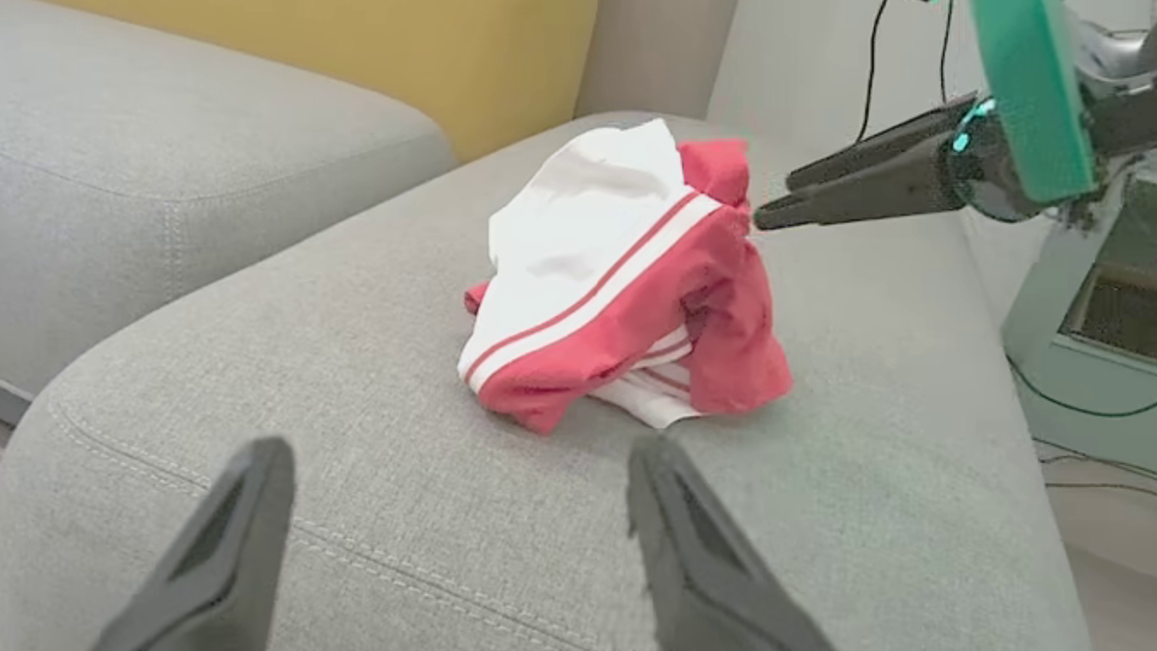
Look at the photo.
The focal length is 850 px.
To pick up the cloth at [620, 306], how wide is it across?
approx. 0.142 m
What's the depth to the cloth at [620, 306]?
approx. 0.392 m
